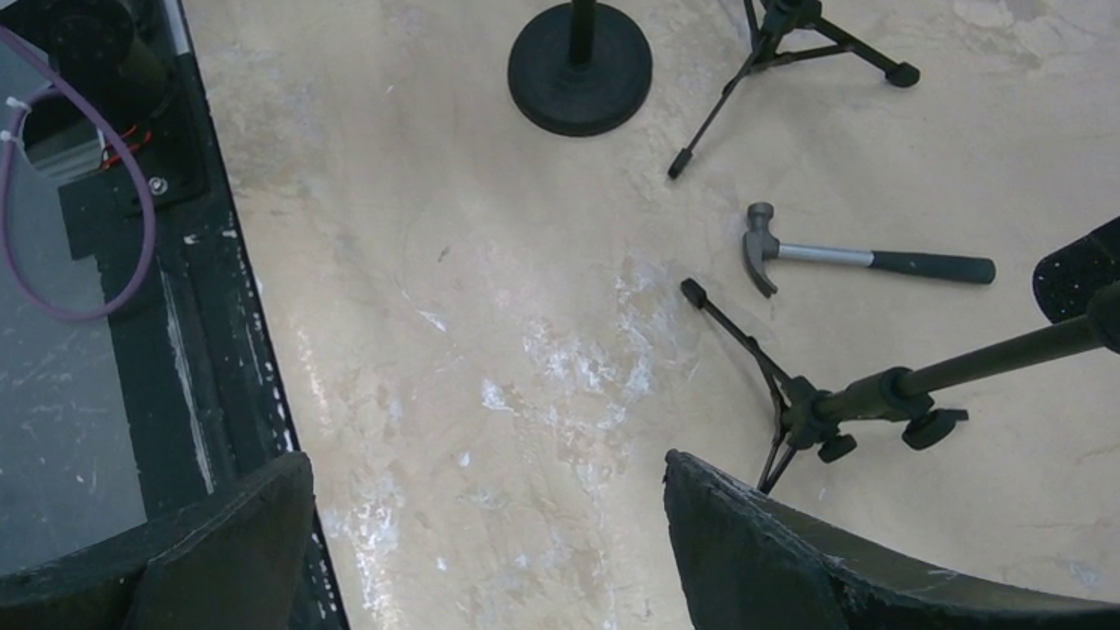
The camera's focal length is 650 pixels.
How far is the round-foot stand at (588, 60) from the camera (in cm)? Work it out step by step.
True size: about 11.0 cm
Edge pixels: (530, 119), (631, 18)
Size in the image = sqrt((631 - 530)^2 + (119 - 18)^2) = 143 px
Distance from the camera = focal length * true size / size in the image = 650 * 11.0 / 143 = 50.0 cm
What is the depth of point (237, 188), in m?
0.506
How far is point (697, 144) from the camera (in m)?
0.483
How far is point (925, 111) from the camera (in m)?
0.474
